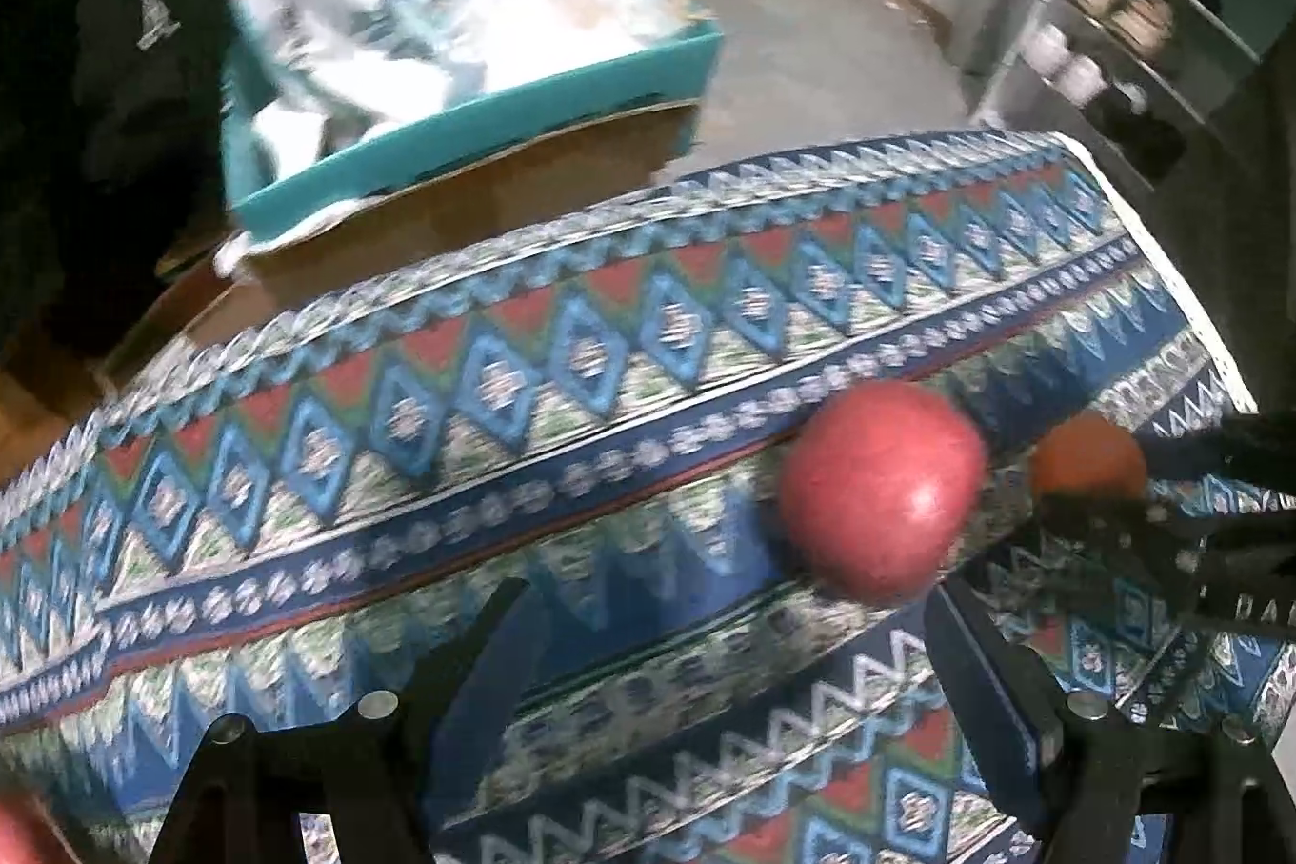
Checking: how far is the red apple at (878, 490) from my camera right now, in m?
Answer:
The red apple at (878, 490) is at a depth of 0.161 m.
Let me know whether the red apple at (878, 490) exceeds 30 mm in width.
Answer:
yes
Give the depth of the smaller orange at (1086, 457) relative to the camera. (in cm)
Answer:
From where the picture was taken, the smaller orange at (1086, 457) is about 17.4 cm away.
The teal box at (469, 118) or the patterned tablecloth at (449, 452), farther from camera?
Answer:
Ranking the teal box at (469, 118) and the patterned tablecloth at (449, 452) by depth, the farther comes out as the teal box.
